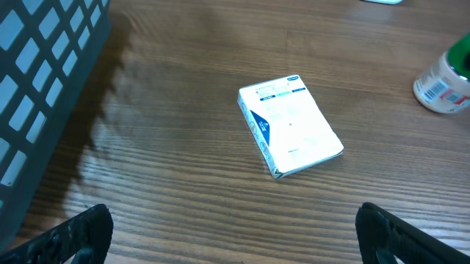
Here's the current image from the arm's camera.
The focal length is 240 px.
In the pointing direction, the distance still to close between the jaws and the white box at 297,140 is 15.0 centimetres.
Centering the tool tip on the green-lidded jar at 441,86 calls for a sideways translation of 25.2 centimetres right.
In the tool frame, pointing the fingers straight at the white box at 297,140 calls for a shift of 6.5 centimetres right and 4.5 centimetres down.
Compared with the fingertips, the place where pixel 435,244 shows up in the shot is lower.
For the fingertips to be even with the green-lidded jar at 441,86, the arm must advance 21.4 centimetres.
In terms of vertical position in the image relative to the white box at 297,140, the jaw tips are further down.
